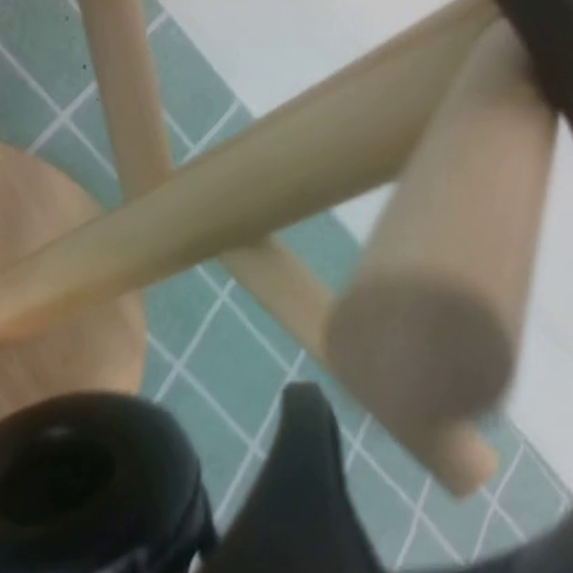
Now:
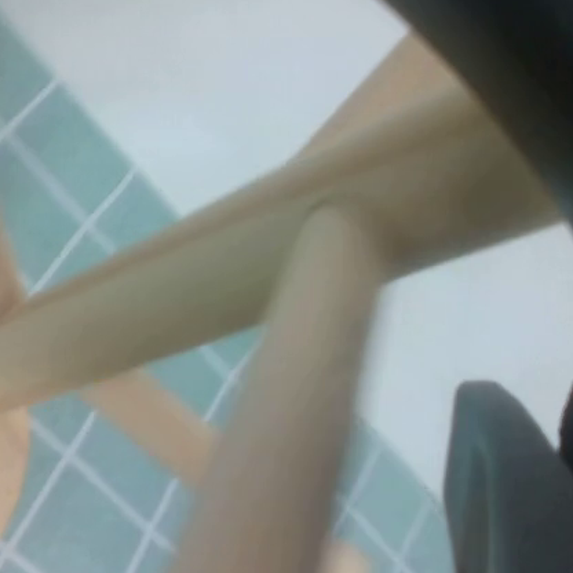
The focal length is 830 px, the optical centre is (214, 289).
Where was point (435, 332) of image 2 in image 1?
[542, 260]
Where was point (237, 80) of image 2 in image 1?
[349, 3]
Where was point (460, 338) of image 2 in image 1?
[568, 265]
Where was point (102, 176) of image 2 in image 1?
[209, 106]
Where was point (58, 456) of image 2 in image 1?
[169, 366]
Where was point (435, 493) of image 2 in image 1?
[529, 439]
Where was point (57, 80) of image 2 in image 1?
[168, 12]
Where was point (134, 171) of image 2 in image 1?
[238, 102]
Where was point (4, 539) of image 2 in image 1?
hidden
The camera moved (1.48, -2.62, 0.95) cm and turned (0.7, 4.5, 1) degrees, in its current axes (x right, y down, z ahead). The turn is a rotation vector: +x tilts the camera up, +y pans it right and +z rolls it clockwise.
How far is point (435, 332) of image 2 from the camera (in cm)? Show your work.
Same point in image 1: (542, 260)
Lens distortion: small
With the camera's turn undone = (542, 260) rotated by (-0.7, -4.5, -1) degrees = (468, 266)
Disparity in y = 266 - 332 = -66 px
Pixels from centre = 266 - 289 = -23 px
Depth = (focal length * move down - pixels from centre * move ahead) / disparity = (830 * (-2.62) - (-23) * 0.95) / (-66) = (-2174.6 - (-21.85)) / (-66) = -2152.75 / (-66) = 32.6 cm
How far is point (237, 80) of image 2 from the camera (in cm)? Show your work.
Same point in image 1: (349, 3)
Lens distortion: small
With the camera's turn undone = (349, 3) rotated by (-0.7, -4.5, -1) degrees = (278, 15)
Disparity in y = 15 - 80 = -65 px
Pixels from centre = 15 - 289 = -274 px
Depth = (focal length * move down - pixels from centre * move ahead) / disparity = (830 * (-2.62) - (-274) * 0.95) / (-65) = (-2174.6 - (-260.3)) / (-65) = -1914.3 / (-65) = 29.5 cm
